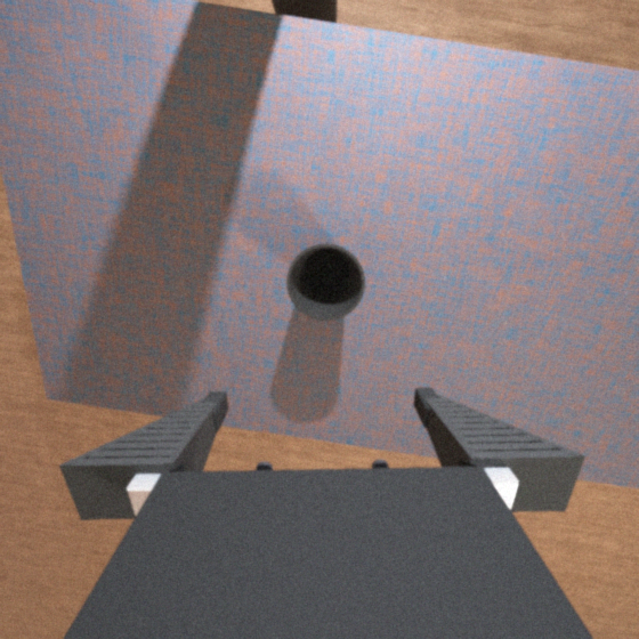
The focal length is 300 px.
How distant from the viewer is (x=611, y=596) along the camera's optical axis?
61.98 inches

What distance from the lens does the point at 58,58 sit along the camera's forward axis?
1.049ft

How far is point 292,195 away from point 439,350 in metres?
0.280

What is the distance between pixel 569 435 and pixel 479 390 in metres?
0.162

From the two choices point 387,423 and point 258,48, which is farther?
point 387,423

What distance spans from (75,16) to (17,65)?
8.6 cm

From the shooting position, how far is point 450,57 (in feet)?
0.996

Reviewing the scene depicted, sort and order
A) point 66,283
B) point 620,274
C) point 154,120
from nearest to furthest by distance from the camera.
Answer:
point 154,120, point 620,274, point 66,283

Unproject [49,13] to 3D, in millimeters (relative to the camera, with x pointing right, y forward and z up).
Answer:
(-276, 307, 313)

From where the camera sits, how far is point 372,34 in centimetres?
30.0

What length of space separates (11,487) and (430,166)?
2.288 meters

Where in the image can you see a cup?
[325, 282]

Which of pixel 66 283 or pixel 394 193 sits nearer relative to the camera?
pixel 394 193

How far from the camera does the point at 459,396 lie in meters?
0.436

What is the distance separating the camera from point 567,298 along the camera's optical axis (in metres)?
0.380

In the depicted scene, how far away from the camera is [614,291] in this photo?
0.375 meters

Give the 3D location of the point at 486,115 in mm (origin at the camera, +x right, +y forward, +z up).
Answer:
(178, 319, 217)

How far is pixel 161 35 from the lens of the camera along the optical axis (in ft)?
1.013
